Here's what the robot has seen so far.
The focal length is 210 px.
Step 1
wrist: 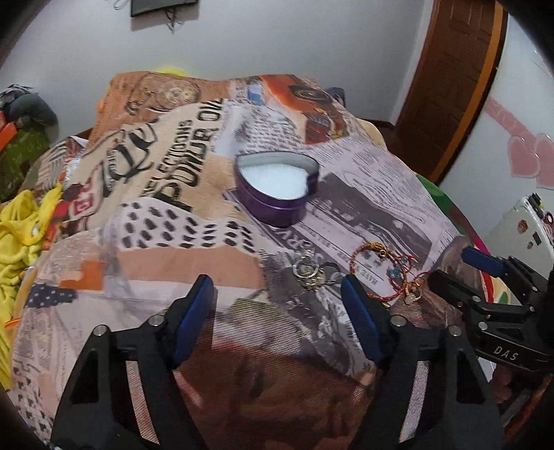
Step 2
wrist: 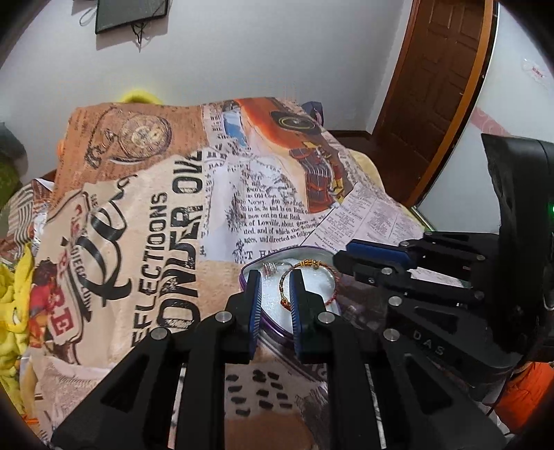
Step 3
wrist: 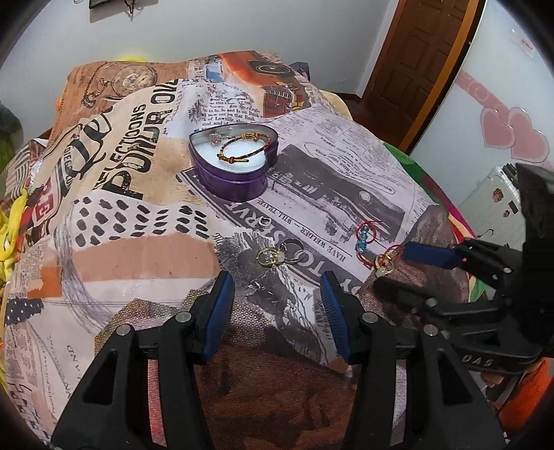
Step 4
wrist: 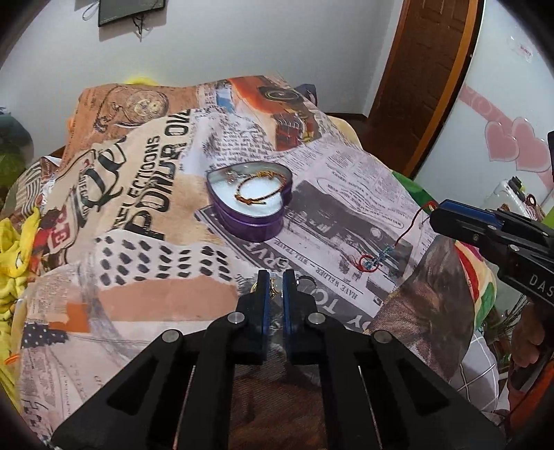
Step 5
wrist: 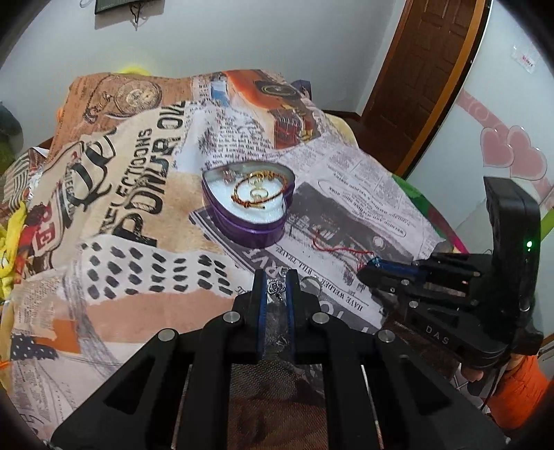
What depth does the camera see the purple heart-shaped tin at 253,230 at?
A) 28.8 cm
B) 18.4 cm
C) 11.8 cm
B)
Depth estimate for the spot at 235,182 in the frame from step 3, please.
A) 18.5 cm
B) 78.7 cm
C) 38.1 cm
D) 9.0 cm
A)
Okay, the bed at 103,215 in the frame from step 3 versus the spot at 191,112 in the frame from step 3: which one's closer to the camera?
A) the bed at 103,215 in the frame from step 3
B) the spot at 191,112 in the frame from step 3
A)
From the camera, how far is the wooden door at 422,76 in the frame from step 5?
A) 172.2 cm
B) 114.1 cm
B)
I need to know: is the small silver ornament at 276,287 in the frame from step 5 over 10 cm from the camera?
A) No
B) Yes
B)
